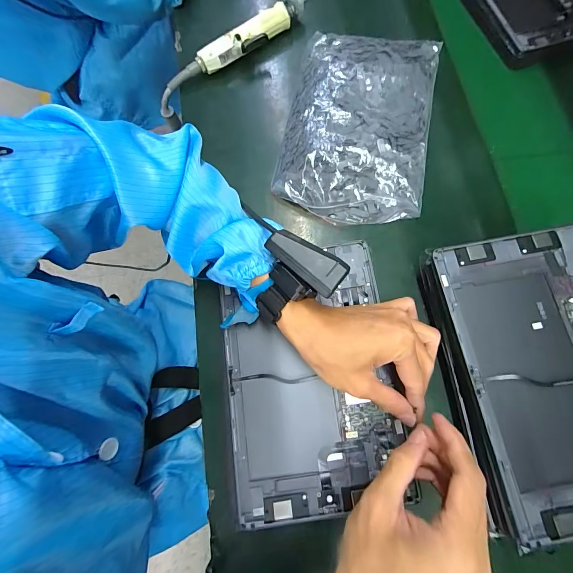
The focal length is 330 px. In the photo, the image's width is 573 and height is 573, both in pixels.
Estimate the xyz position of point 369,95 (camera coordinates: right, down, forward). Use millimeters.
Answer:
(108, -251, 409)

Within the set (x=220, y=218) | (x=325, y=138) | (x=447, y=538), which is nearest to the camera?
(x=447, y=538)

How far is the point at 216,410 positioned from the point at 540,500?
0.300 metres

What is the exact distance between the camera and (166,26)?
1.976 ft

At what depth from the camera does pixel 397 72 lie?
1.346 feet

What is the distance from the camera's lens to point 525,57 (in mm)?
432

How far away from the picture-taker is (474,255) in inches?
12.83

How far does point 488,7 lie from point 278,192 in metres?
0.429

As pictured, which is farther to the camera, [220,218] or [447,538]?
[220,218]

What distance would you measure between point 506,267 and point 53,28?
0.765m

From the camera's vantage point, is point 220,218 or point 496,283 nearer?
point 220,218

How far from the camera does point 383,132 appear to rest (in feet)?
1.290

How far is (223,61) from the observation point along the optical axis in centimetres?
44.0

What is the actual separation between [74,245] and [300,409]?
0.253 metres

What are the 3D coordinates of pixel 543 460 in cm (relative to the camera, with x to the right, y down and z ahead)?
(22.3, 14.9, 29.1)

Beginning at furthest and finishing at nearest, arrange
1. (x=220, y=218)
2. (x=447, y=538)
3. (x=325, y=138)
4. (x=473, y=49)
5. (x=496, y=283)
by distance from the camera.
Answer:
(x=473, y=49) > (x=325, y=138) > (x=496, y=283) > (x=220, y=218) > (x=447, y=538)

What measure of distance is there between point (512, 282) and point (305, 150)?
27.0 cm

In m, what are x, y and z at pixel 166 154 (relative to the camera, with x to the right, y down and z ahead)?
(-0.110, -0.122, 0.293)

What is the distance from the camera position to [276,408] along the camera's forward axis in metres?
0.337

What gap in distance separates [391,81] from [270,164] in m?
0.193

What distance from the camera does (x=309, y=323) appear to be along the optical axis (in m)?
0.276

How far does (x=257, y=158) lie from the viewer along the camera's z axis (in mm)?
417

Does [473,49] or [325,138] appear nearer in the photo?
[325,138]
